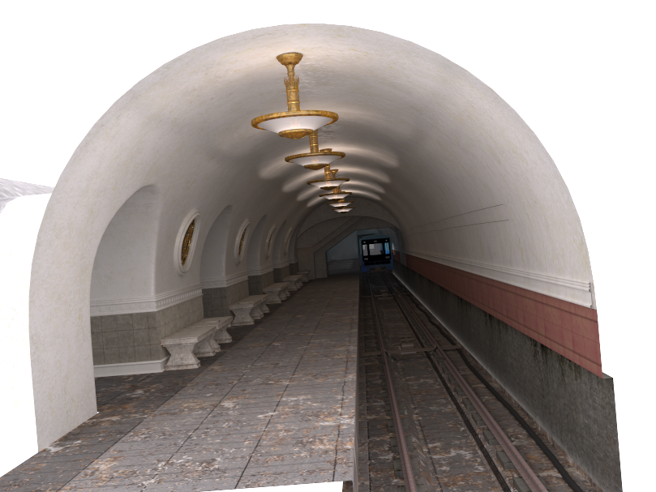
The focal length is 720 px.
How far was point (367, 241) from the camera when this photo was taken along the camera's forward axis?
157 ft

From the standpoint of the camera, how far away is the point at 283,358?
466 inches

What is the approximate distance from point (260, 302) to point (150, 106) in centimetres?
1131

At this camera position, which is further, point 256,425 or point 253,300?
point 253,300

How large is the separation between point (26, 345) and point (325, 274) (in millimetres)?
29820

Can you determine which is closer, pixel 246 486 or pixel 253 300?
pixel 246 486

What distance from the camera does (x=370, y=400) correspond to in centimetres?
1284

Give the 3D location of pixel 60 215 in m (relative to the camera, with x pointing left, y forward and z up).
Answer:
(2.80, 7.57, 0.32)

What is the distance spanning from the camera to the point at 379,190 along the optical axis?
86.9 ft

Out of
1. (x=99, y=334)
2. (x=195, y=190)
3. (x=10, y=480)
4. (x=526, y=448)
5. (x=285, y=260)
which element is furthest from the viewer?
(x=285, y=260)

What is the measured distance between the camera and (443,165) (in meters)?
12.6

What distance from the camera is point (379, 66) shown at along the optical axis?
841 cm

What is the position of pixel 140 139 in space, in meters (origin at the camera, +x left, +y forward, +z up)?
(2.21, 8.53, 1.26)

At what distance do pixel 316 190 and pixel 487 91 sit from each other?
2034 cm

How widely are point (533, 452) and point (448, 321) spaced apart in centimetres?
1166

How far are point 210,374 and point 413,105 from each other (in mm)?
4988

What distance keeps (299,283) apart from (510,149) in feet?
81.3

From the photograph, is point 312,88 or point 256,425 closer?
point 256,425

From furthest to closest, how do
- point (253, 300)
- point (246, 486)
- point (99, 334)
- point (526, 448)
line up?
point (253, 300), point (99, 334), point (526, 448), point (246, 486)

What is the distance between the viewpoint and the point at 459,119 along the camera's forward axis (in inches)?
353

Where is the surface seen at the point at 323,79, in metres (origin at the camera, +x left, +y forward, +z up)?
(0.05, 9.50, 2.21)

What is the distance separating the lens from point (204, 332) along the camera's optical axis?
12137 mm

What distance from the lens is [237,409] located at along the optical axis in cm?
834
